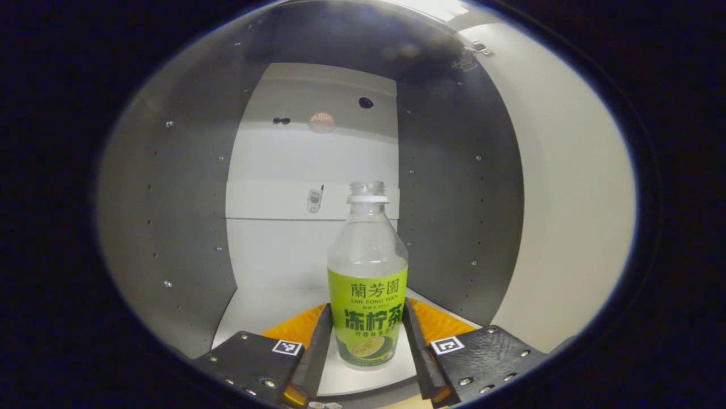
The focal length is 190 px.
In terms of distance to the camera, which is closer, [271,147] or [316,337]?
[316,337]

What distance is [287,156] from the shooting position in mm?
307

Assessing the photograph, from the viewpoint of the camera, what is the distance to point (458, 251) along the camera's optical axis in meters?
0.241

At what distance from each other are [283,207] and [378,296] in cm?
25.8

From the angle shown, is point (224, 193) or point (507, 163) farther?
point (224, 193)

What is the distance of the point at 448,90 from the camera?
243 mm

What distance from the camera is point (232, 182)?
264 mm

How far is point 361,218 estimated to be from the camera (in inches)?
4.86

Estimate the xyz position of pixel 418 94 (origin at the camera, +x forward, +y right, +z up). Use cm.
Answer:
(32.8, 13.0, 29.0)

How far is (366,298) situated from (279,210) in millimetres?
254

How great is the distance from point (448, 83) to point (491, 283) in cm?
38.4

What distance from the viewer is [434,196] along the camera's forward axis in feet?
0.991

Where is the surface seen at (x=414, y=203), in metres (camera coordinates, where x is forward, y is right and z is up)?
(0.352, 0.105, 0.004)

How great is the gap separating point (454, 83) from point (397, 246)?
0.335 m

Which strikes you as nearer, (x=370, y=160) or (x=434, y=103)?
(x=434, y=103)

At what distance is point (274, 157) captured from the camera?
297 mm

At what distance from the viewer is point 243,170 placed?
272 millimetres
